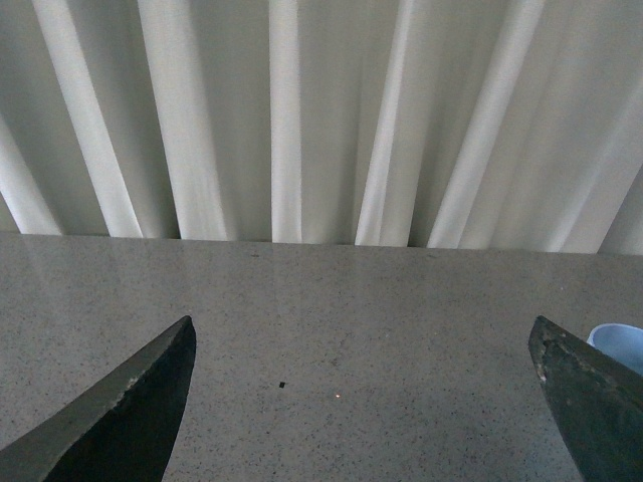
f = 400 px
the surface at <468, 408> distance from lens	40.4 cm
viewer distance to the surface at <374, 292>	56.0 cm
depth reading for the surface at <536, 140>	57.1 cm
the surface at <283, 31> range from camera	46.8 cm
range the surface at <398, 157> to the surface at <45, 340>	50.1 cm
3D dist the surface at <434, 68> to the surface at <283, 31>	19.1 cm
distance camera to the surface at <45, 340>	46.9 cm
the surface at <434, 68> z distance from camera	50.0 cm
